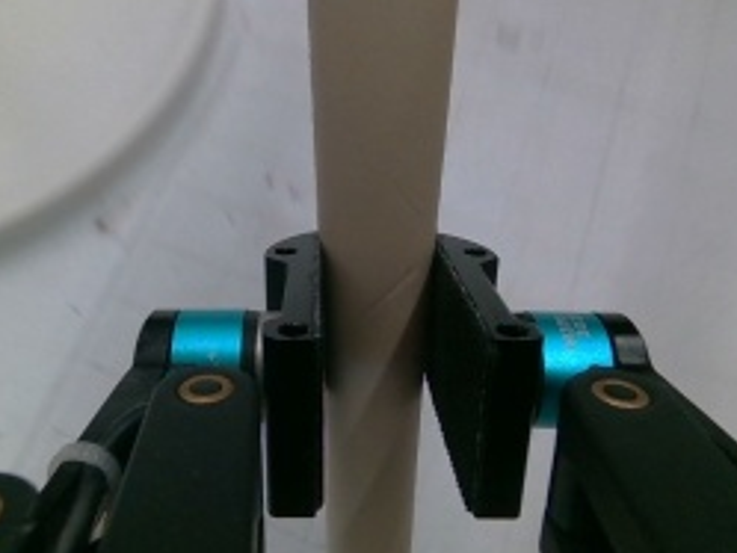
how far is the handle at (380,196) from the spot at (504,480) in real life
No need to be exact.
The actual distance between the spot at (504,480) and the handle at (380,196) is close to 39 mm.
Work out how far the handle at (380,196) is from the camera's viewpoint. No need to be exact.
Seen from the camera, the handle at (380,196) lies at a depth of 85 mm.
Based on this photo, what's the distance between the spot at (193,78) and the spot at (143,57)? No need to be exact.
A straight line from the spot at (193,78) to the spot at (143,57) would be 17 mm long.
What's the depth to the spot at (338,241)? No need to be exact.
The depth of the spot at (338,241) is 88 mm.
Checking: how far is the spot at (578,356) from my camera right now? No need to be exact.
Relative to the camera, the spot at (578,356) sits at a depth of 79 mm.
